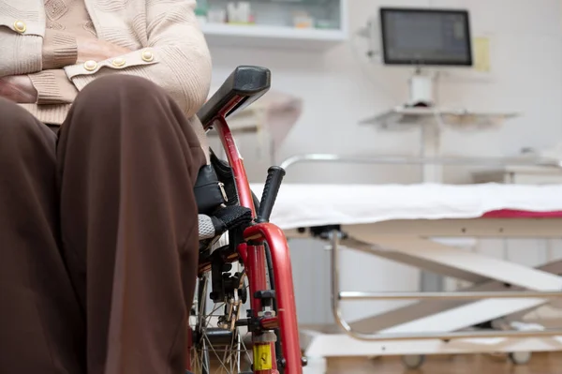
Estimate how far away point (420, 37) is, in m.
5.371
